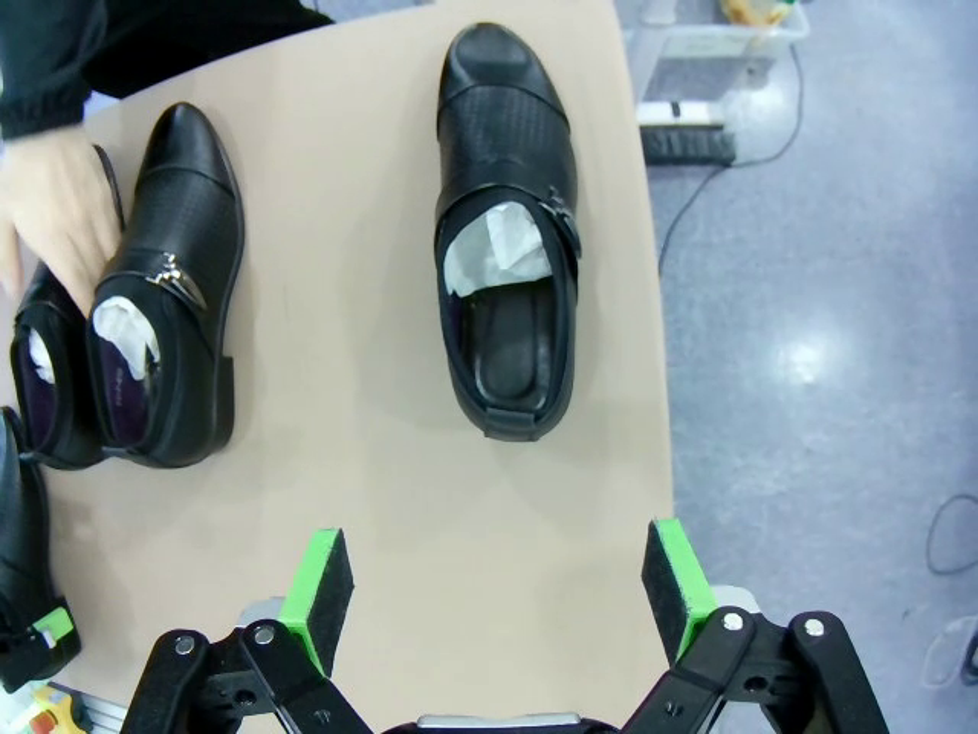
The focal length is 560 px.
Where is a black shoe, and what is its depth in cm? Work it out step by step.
Pixel: (505, 130)
Edge pixels: (437, 231), (575, 231)
Size in the image = 575 - 437 = 138 px
Physical size ≈ 7.2 cm
Depth = focal length × physical size / size in the image = 560 × 7.2 / 138 = 29.2 cm
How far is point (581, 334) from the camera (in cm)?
35.7
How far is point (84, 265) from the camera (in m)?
0.316
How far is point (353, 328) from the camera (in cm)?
37.2
